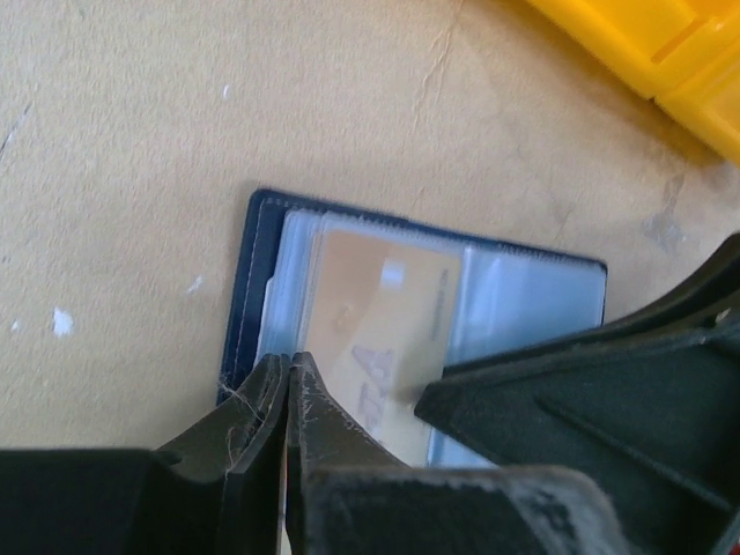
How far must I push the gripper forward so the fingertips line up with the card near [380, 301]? 2.9 centimeters forward.
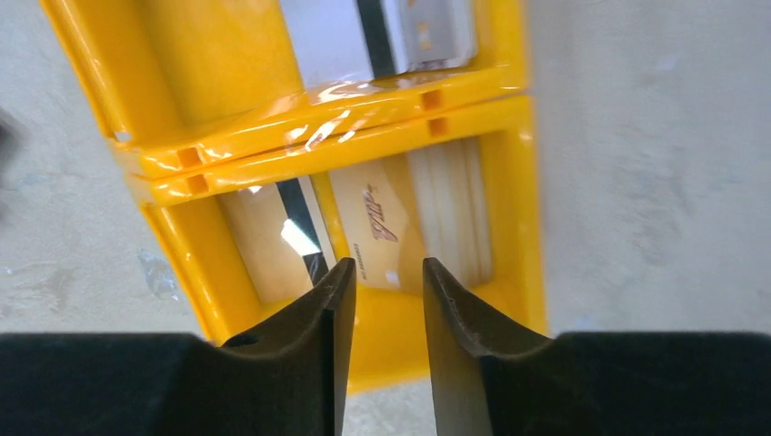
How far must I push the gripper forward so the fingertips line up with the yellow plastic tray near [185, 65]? 10.1 centimeters forward.
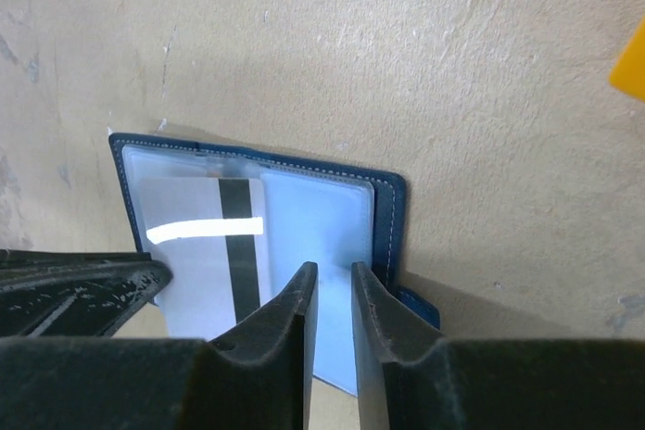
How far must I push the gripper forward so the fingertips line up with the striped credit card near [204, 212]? 3.3 centimeters forward.
